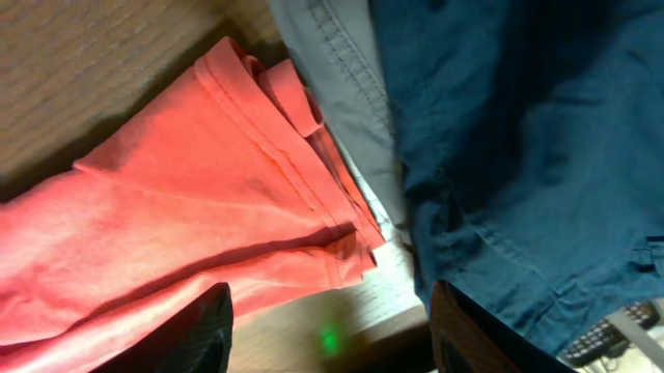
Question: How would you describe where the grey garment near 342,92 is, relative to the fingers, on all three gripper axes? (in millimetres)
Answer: right: 6 mm, up: 45 mm, forward: 88 mm

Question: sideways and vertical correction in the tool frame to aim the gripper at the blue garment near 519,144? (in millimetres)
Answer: right: 80 mm, up: 28 mm

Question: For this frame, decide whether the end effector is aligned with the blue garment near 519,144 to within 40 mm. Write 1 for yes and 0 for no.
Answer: 0

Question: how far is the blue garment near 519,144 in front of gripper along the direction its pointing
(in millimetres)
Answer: roughly 64 mm

